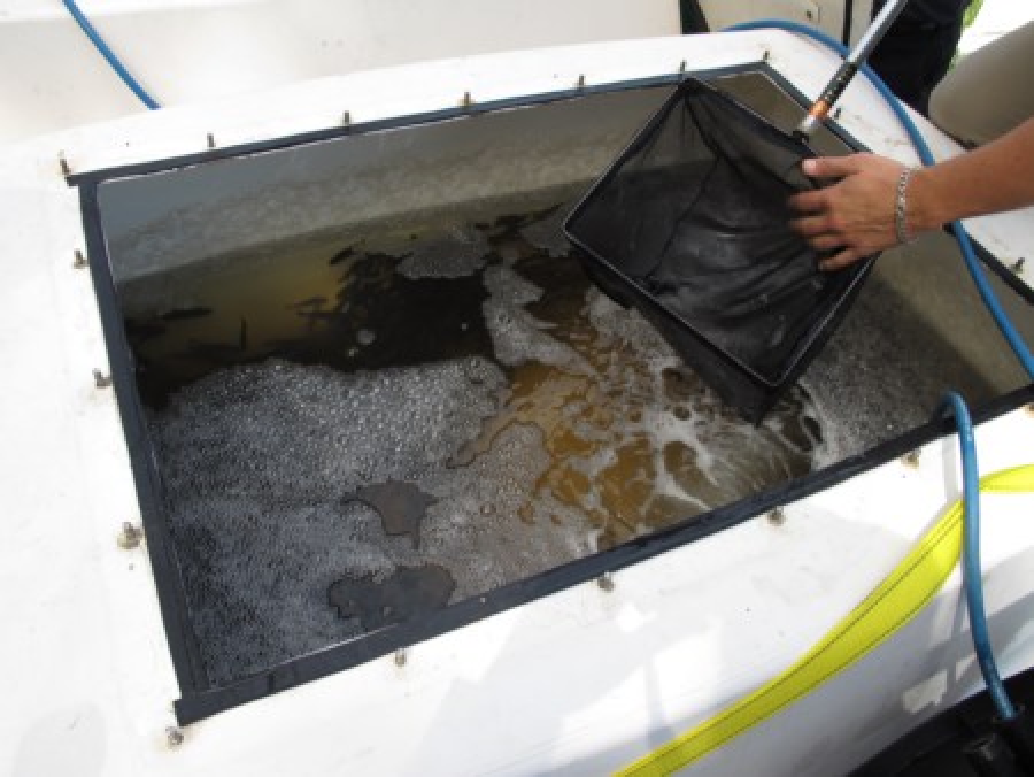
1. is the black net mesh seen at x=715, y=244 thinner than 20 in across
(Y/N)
Y
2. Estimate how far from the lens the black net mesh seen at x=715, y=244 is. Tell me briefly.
The distance from the camera to the black net mesh seen at x=715, y=244 is 92.3 cm.
